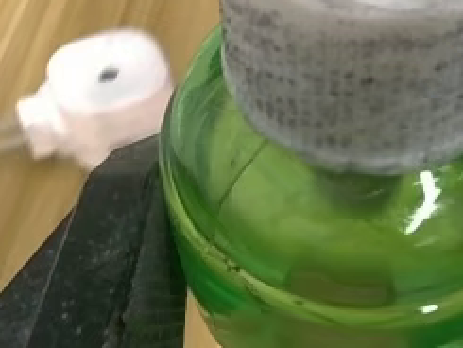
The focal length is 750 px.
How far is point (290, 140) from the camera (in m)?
0.060
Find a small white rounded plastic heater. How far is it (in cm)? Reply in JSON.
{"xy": [93, 95], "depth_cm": 33.2}
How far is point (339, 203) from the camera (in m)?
0.064
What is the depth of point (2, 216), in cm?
33.7
